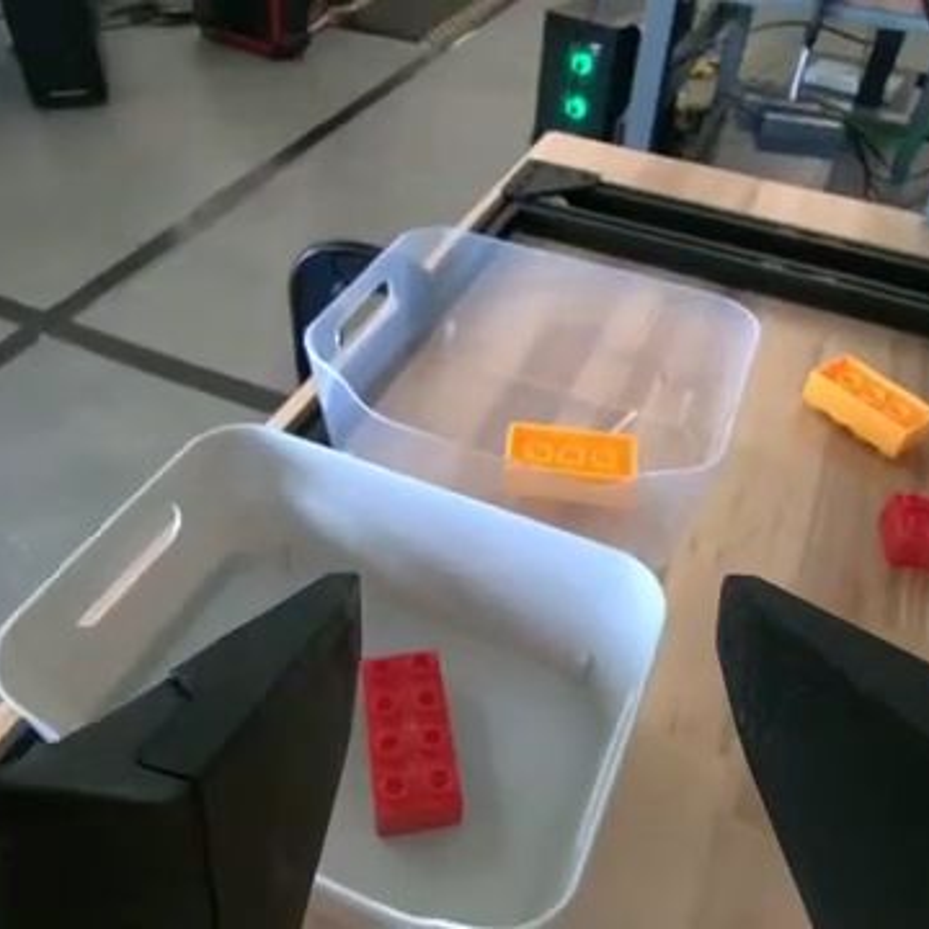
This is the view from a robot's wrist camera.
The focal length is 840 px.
> I'm curious how long the red block is.
Approx. 0.063m.
> Would you mind estimating how wide the red block is?
Approx. 0.033m.
> From the camera, how far is the red block?
Approx. 0.301m.
